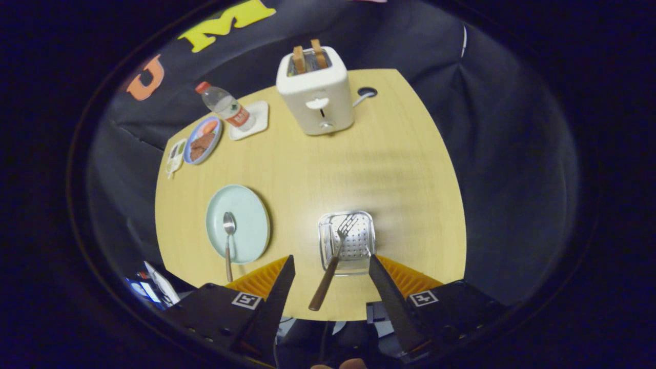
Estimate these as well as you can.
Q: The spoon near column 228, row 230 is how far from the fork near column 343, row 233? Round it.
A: 11 inches
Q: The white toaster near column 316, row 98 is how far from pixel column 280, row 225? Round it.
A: 11 inches
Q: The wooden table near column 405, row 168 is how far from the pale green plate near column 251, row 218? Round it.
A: 14 inches
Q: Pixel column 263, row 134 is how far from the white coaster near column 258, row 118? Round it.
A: 3 inches
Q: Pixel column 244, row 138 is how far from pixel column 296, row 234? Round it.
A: 13 inches
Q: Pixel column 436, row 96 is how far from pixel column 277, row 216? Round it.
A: 30 inches
